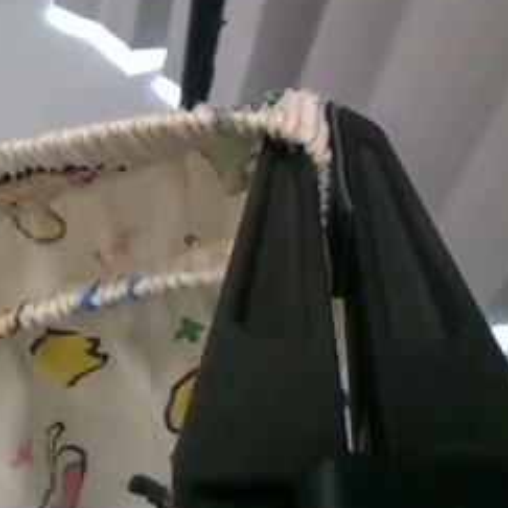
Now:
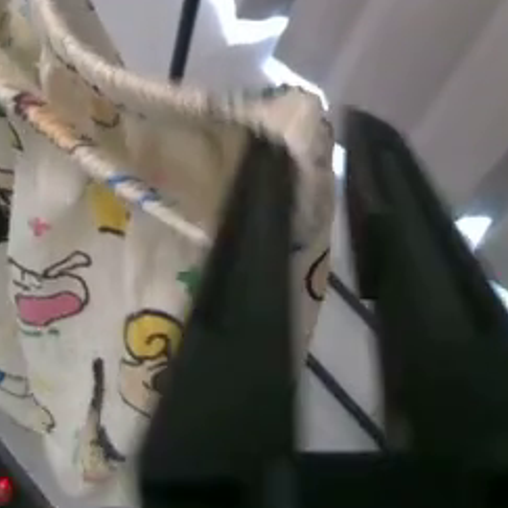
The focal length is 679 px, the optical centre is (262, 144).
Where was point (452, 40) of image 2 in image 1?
[450, 149]
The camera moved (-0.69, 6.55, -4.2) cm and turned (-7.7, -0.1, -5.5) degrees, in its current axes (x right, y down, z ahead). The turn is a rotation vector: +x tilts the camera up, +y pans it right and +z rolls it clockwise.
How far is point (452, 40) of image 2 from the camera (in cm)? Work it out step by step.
In image 1: (450, 149)
Lens distortion: small
With the camera's turn undone = (450, 149) rotated by (7.7, 0.1, 5.5) degrees = (456, 76)
Parallax in y = 76 - 40 = 36 px
Pixels from centre = 76 - 144 = -68 px
Depth = (focal length * move down - pixels from centre * move ahead) / parallax = (679 * 6.55 - (-68) * (-4.2)) / 36 = (4447.45 - 285.6) / 36 = 4161.85 / 36 = 115.6 cm
